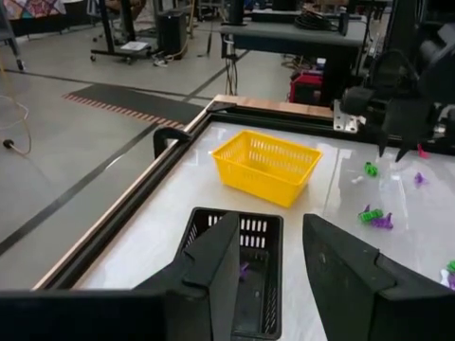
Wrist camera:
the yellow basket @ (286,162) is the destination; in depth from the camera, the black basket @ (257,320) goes farther
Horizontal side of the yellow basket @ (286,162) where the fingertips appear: left
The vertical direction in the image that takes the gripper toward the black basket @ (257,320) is down.
